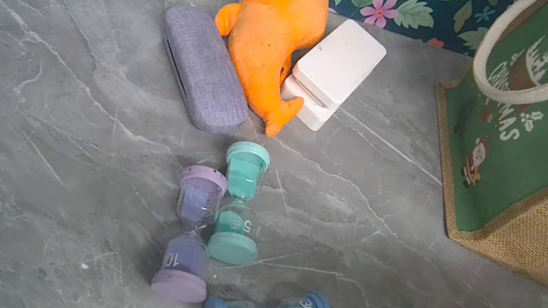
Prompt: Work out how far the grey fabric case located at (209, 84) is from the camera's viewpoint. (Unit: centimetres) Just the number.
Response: 38.2

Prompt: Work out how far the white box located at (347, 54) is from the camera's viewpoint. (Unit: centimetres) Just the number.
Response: 45.3

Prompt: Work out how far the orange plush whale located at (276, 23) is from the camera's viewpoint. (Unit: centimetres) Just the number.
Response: 41.9

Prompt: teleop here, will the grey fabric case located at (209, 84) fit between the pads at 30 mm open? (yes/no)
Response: no

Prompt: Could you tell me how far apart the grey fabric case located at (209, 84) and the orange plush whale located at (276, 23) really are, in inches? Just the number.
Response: 4.2

